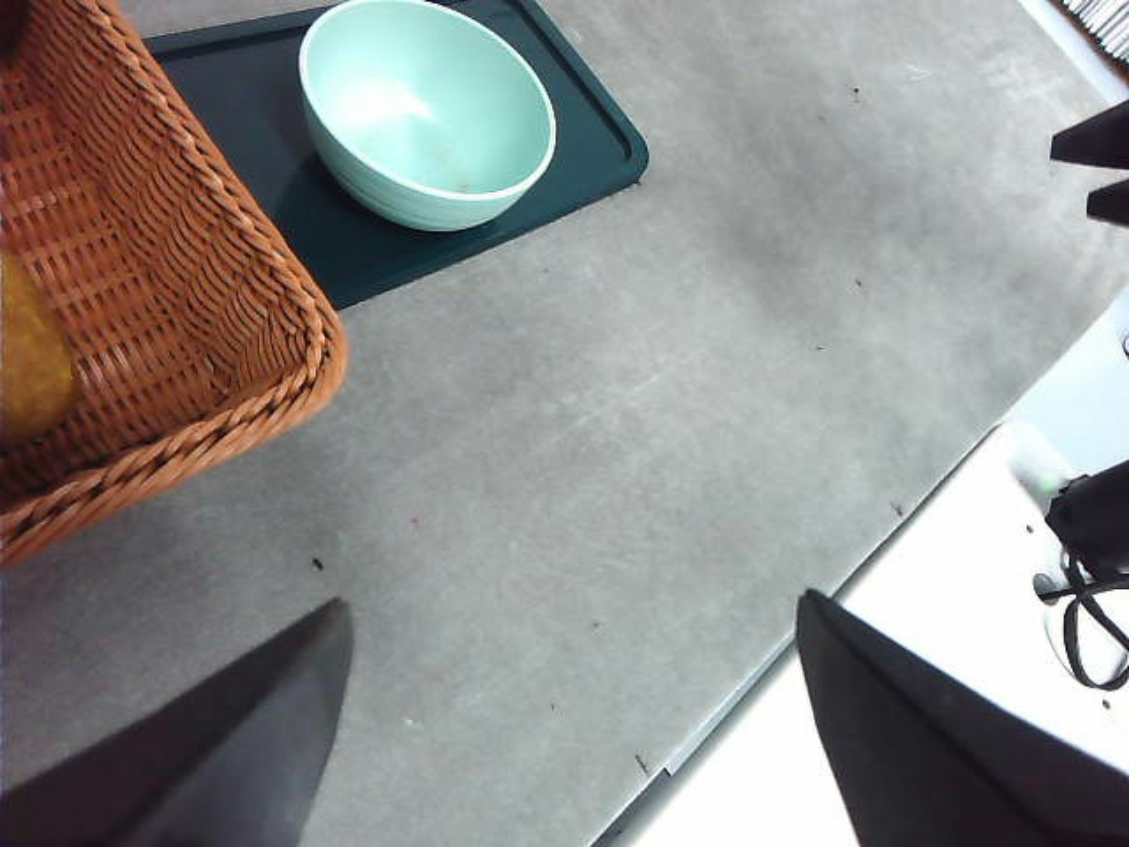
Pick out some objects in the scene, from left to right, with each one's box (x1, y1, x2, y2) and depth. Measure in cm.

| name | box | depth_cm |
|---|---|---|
| brown wicker basket | [0, 0, 346, 566] | 32.9 |
| yellow-brown fruit | [0, 252, 76, 446] | 26.1 |
| dark green tray | [148, 0, 647, 309] | 40.4 |
| mint green bowl | [300, 0, 556, 231] | 43.1 |

